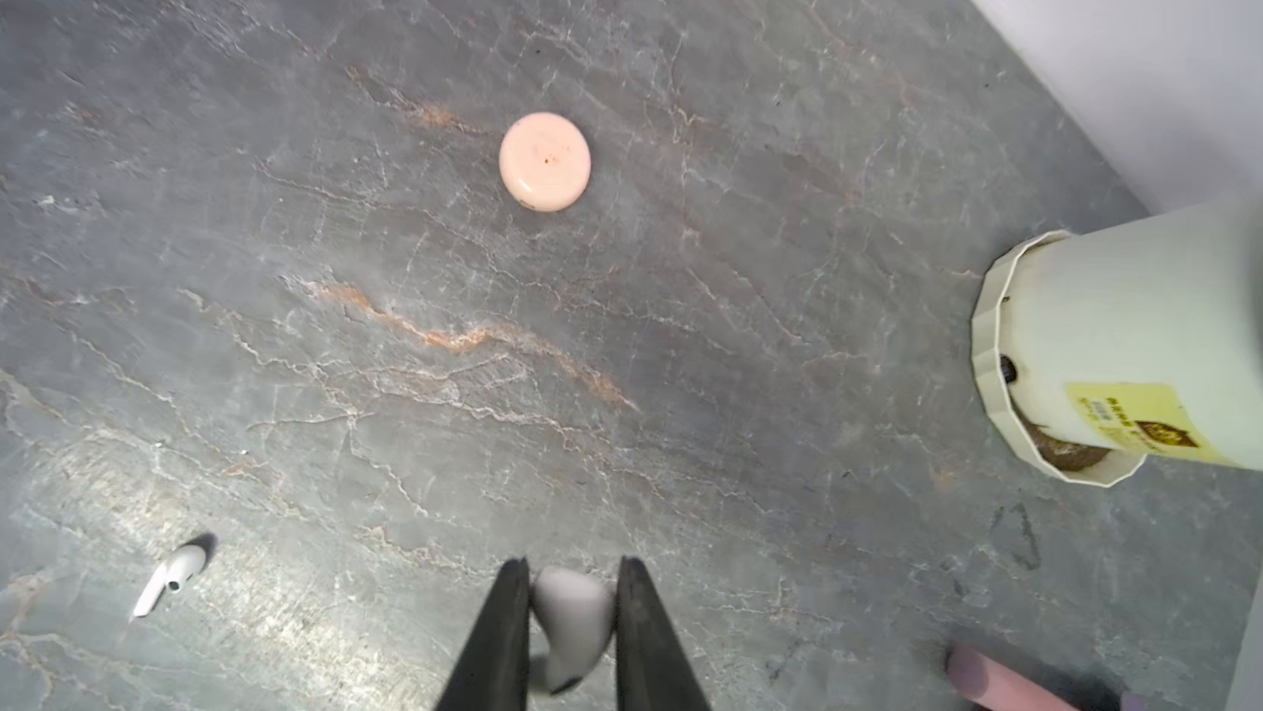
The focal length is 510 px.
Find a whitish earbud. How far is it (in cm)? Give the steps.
Pixel: (570, 609)
Edges: (571, 687), (574, 570)
Size in the image = √((574 - 571)² + (687 - 570)²) = 117 px
Real size ≈ 2.3 cm
Distance = focal length × real size / size in the image = 510 × 2.3 / 117 = 10.0 cm
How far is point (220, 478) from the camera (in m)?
0.227
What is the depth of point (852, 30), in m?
0.358
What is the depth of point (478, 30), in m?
0.285
